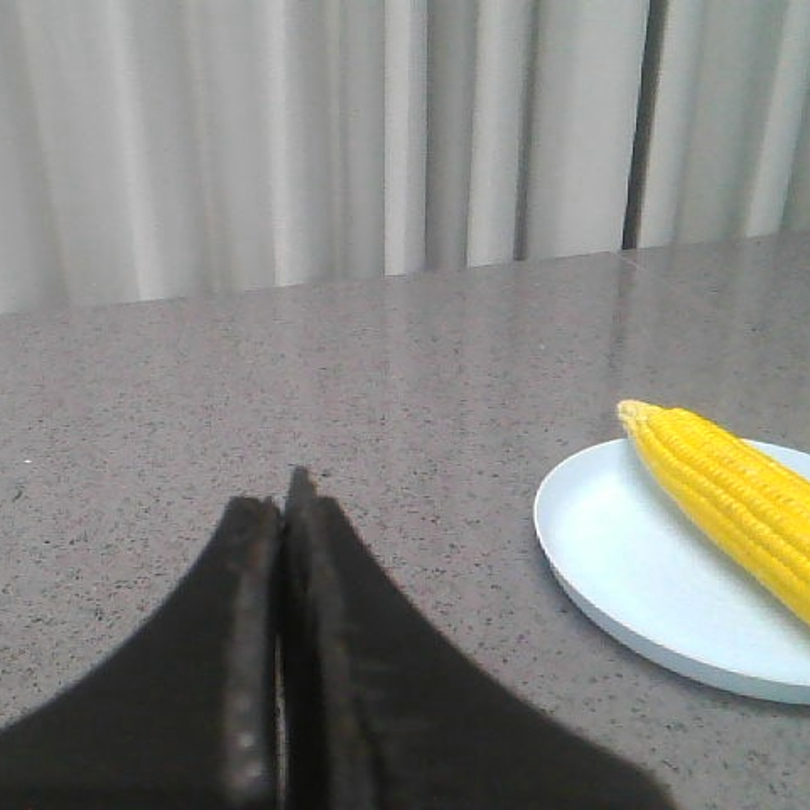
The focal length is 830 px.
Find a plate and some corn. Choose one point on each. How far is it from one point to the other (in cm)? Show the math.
Plate: at (628, 557), depth ≈ 40.5 cm
Corn: at (755, 507), depth ≈ 37.0 cm
Gap across the image ≈ 5.2 cm
Depth gap = 40.5 - 37.0 = 3.5 cm
Straight-line distance = √(gap across the image² + depth gap²) = √(5.2² + 3.5²) = 6.3 cm
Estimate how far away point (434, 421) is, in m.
0.547
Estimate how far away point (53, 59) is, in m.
0.710
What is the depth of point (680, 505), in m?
0.410
